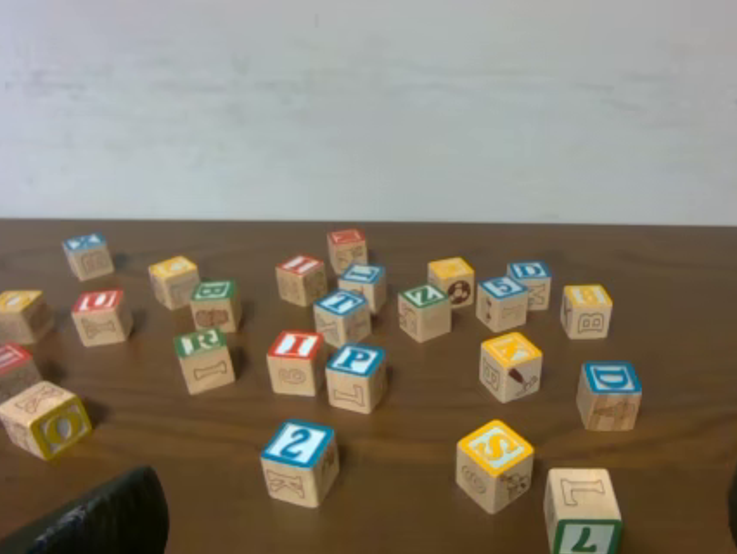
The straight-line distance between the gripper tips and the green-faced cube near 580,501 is one hundred eighty-four millimetres.
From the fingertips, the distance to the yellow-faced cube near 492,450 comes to one hundred ninety-two millimetres.
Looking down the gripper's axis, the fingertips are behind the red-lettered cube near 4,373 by two hundred twenty millimetres.
